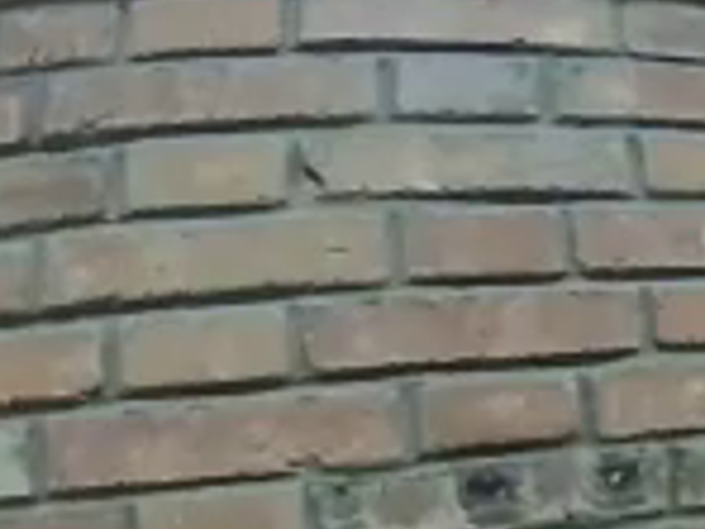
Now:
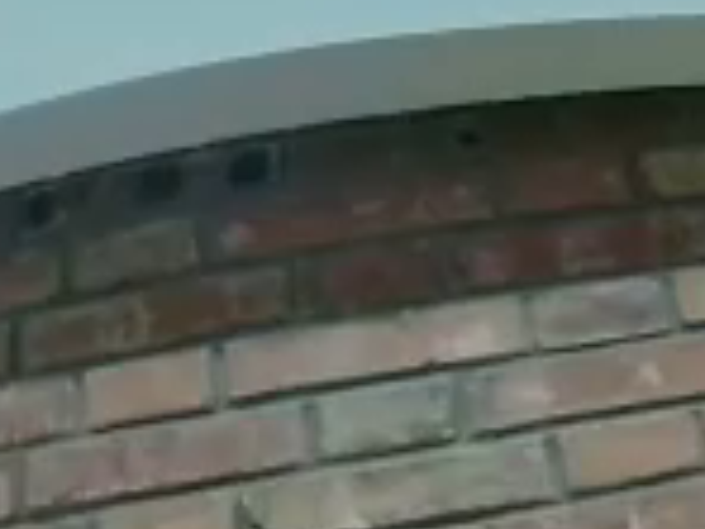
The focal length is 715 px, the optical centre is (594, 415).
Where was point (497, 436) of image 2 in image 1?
[580, 124]
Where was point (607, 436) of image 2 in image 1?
[687, 146]
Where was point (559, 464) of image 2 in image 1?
[639, 163]
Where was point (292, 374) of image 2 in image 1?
[372, 27]
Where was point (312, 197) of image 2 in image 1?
out of view
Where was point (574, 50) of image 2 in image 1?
out of view
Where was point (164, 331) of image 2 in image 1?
out of view
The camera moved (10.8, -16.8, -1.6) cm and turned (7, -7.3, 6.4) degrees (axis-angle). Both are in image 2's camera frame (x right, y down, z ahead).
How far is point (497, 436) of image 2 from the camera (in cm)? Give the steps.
In image 1: (580, 124)
Lens distortion: too large to triangulate
Depth ≈ 54.0 cm
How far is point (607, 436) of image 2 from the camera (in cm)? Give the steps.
In image 1: (687, 146)
Lens distortion: too large to triangulate
Depth ≈ 55.2 cm
